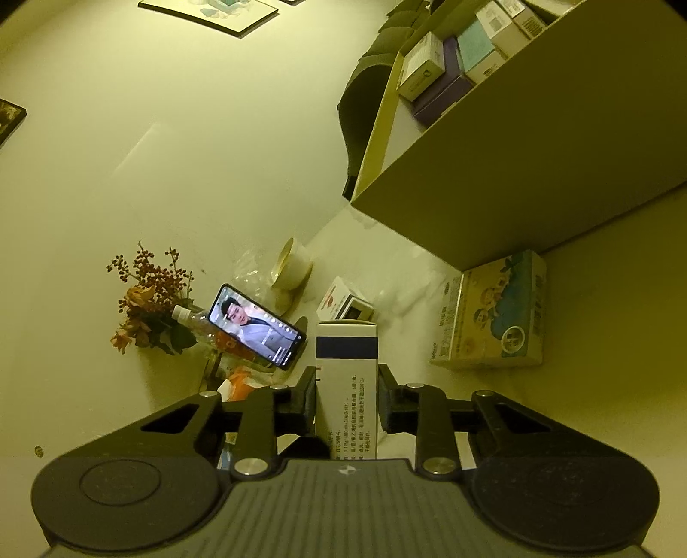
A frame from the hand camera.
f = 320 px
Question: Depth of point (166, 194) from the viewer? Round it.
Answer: 83 cm.

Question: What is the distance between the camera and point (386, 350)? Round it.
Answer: 31 cm.

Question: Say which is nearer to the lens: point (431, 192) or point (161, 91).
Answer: Point (431, 192).

